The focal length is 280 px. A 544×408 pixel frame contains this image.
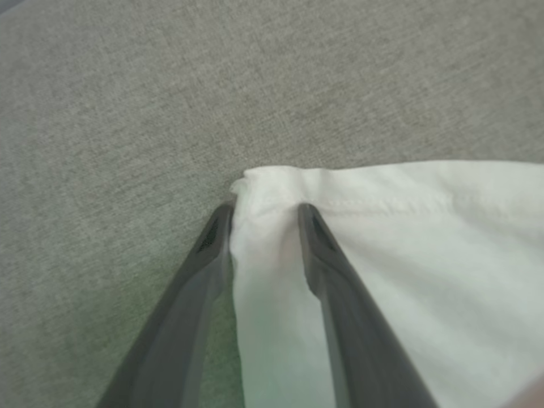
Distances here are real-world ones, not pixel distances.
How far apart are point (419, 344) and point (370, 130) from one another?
2.99 inches

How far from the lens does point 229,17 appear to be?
0.098 metres

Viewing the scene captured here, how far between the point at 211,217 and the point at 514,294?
0.108 meters

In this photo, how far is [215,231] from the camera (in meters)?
0.090

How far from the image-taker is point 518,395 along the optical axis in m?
0.097

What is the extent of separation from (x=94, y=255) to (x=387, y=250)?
0.335 ft

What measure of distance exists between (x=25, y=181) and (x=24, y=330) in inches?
2.11

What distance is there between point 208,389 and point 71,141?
0.100 meters

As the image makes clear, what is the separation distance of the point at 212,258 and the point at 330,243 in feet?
0.115

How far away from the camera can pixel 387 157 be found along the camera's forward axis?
0.316 feet

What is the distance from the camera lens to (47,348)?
9.1 centimetres

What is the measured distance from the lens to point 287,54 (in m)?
0.097

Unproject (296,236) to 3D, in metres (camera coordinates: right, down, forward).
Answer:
(0.009, 0.011, 0.100)

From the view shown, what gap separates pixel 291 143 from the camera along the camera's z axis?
0.095 metres

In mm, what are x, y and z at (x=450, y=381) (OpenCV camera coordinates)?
(61, 61, 98)

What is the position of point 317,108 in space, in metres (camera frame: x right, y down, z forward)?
(0.016, -0.033, 0.096)

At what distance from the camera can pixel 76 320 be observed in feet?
0.301

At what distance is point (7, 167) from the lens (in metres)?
0.093
